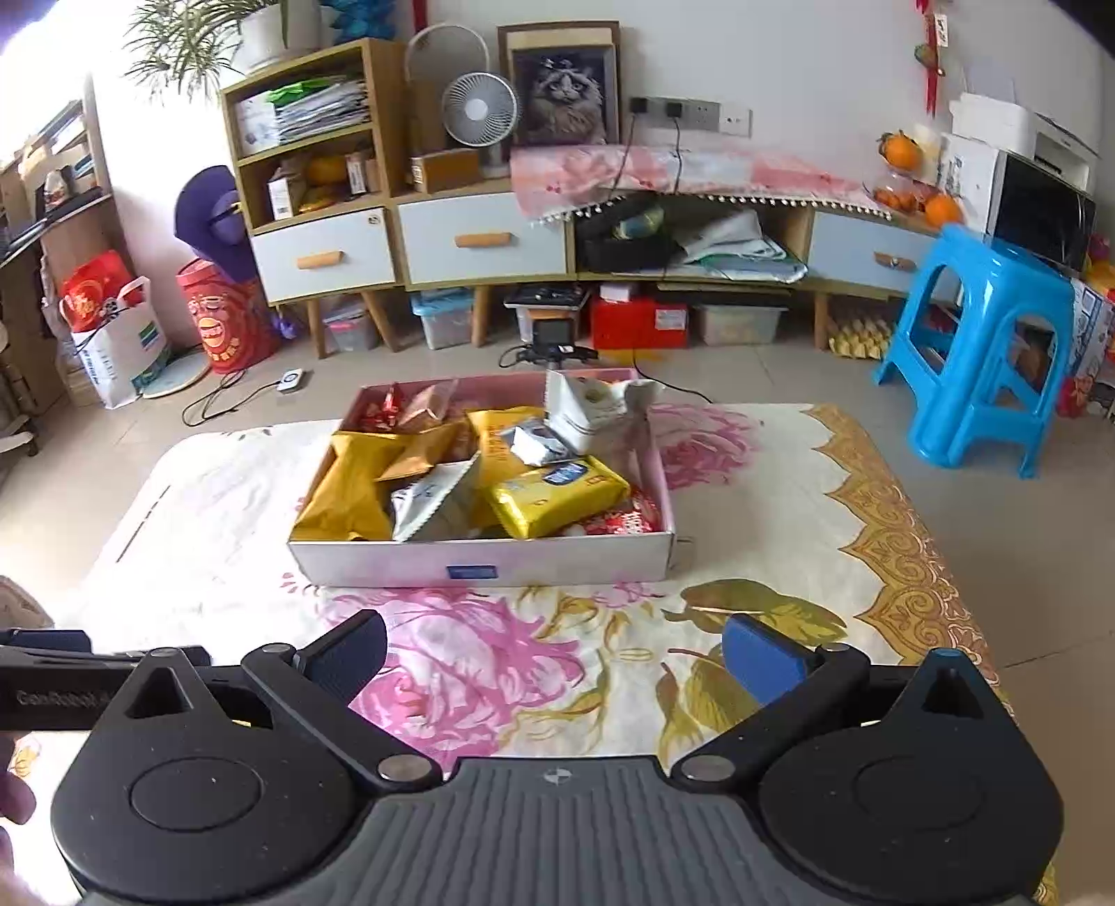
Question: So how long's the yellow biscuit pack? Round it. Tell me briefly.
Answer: Looks like 0.08 metres.

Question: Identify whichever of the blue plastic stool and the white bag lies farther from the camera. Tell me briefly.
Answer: Probably the blue plastic stool.

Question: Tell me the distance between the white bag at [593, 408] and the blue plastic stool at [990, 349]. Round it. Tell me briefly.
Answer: Just about 0.91 metres.

